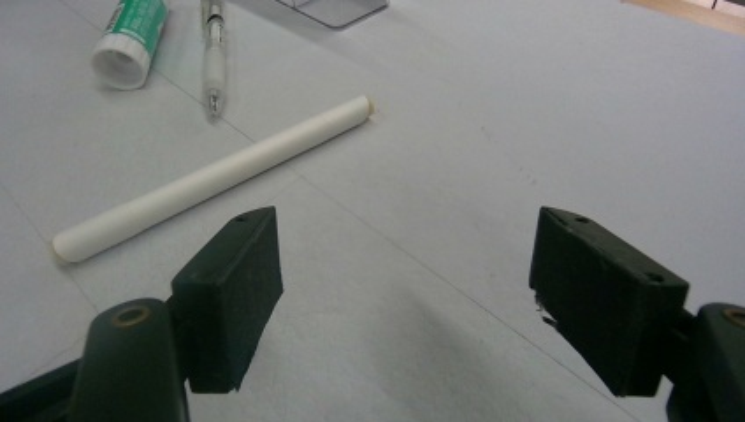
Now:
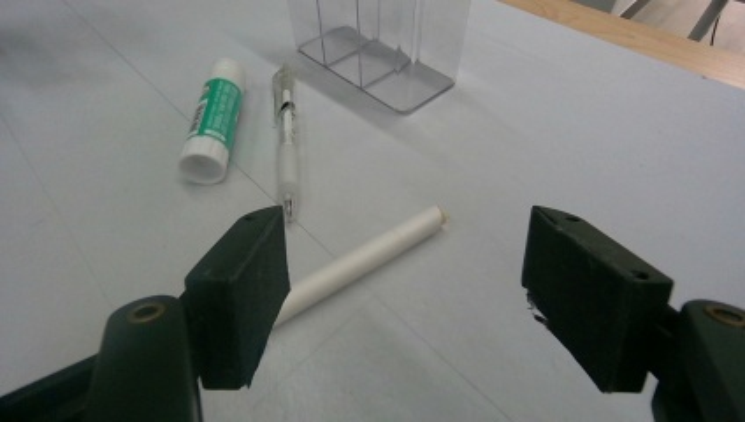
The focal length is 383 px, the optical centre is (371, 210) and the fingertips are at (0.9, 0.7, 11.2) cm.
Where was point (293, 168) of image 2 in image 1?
[219, 70]
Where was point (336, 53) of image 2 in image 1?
out of view
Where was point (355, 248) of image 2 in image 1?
[279, 132]
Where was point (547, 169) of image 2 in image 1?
[478, 74]
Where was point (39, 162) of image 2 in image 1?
out of view
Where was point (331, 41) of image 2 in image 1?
out of view
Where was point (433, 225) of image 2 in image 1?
[360, 115]
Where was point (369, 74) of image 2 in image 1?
out of view
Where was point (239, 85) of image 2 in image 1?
out of view
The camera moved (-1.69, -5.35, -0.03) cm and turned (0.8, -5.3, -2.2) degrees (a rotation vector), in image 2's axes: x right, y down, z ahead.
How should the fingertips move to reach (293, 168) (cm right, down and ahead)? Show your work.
Match in image 1: (219, 70)
Lens distortion: small
Corrected for the turn = (219, 70) rotated by (-0.8, 5.3, 2.2) degrees = (264, 75)
Shift in y = 75 - 168 = -93 px
Pixels from centre = 75 - 210 = -135 px
Depth = (focal length * move down - pixels from centre * move ahead) / shift = (383 * (-5.35) - (-135) * (-0.03)) / (-93) = (-2049.05 - 4.05) / (-93) = -2053.1 / (-93) = 22.1 cm
Right of the camera = (x - centre x) * depth / focal length = (293 - 371) * 22.1 / 383 = -4.5 cm
Down from the camera = (y - centre y) * depth / focal length = (168 - 210) * 22.1 / 383 = -2.4 cm
From the fingertips = (right, down, depth) - fingertips = (-4.5, -2.4, 22.1) - (0.9, 0.7, 11.2) = (-5.4, -3.1, 10.9) cm
Between the fingers? no
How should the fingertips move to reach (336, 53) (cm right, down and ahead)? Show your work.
Match in image 1: out of view, so can't triangulate
Depth ≈ 27.4 cm
Right of the camera = (x - centre x) * depth / focal length = (336 - 371) * 27.4 / 383 = -2.5 cm
Down from the camera = (y - centre y) * depth / focal length = (53 - 210) * 27.4 / 383 = -11.2 cm
From the fingertips = (right, down, depth) - fingertips = (-2.5, -11.2, 27.4) - (0.9, 0.7, 11.2) = (-3.4, -11.9, 16.2) cm
Between the fingers? no
